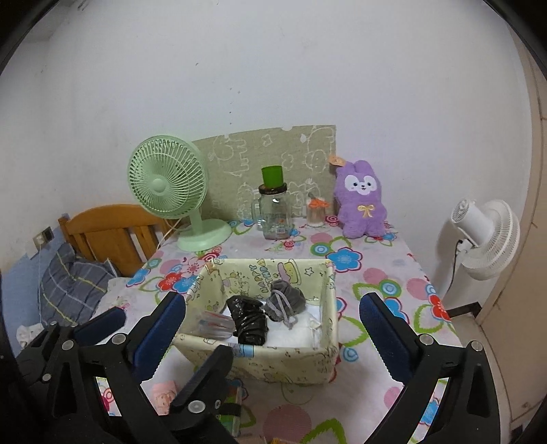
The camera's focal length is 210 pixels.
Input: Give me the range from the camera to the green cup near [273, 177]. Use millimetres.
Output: 497 millimetres
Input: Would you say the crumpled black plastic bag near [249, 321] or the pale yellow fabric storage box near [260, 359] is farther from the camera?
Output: The crumpled black plastic bag
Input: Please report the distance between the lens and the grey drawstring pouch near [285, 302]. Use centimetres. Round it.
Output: 28 centimetres
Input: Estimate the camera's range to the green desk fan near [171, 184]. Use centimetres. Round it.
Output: 42 centimetres
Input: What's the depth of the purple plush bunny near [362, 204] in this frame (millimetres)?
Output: 501 millimetres
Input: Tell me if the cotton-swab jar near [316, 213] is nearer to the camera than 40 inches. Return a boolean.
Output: True
